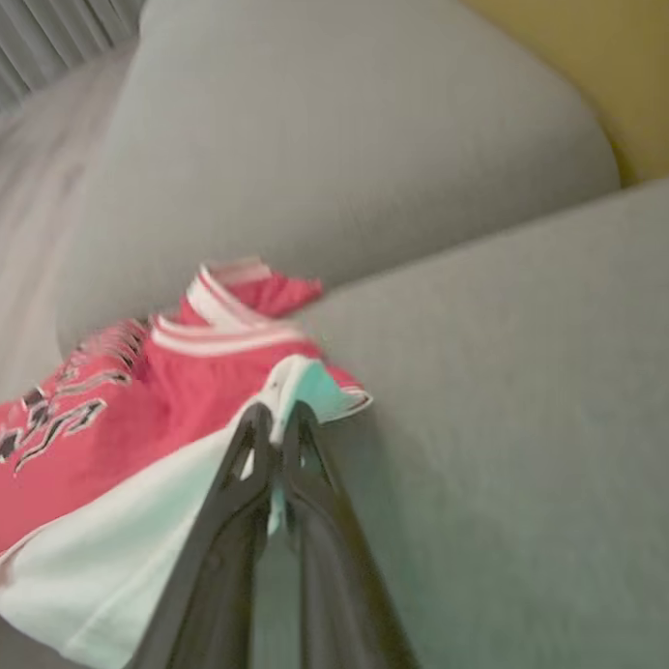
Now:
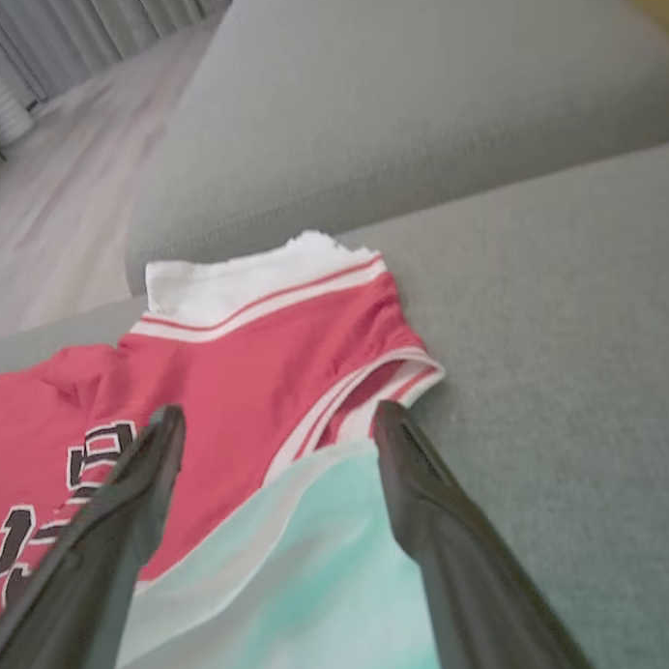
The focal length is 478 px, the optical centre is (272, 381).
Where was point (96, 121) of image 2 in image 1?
[10, 160]
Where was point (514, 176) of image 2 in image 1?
[439, 235]
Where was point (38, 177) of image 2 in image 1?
out of view
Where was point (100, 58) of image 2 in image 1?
[7, 92]
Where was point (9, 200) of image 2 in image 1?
out of view
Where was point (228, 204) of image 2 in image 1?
[161, 277]
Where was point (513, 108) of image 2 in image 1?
[431, 171]
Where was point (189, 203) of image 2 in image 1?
[119, 277]
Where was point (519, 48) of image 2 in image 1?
[429, 108]
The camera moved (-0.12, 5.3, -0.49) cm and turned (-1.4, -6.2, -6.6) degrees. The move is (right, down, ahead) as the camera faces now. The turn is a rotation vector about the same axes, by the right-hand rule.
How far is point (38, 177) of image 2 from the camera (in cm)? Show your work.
Same point in image 1: out of view, so can't triangulate
Depth ≈ 218.5 cm
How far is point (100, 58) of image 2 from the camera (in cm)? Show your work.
Same point in image 1: (7, 92)
Lens distortion: too large to triangulate
Depth ≈ 323.6 cm
